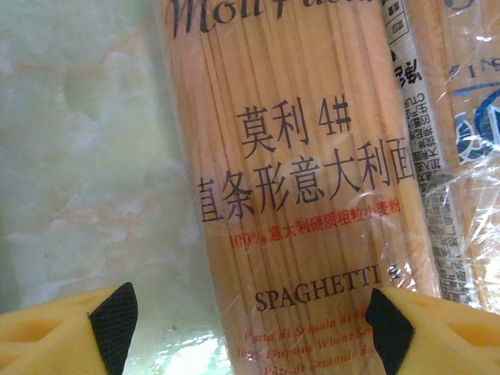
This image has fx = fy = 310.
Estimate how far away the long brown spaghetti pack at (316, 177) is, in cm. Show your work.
True span ≈ 6.8 cm
Edge pixels: (197, 201), (411, 159)
Span in pixels = sqrt((411 - 197)^2 + (201 - 159)^2) = 218 px
Distance = focal length * true span / span in pixels = 310 * 6.8 / 218 = 9.7 cm
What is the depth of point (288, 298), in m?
0.093
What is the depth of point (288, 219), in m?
0.092
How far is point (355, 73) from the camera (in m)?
0.094
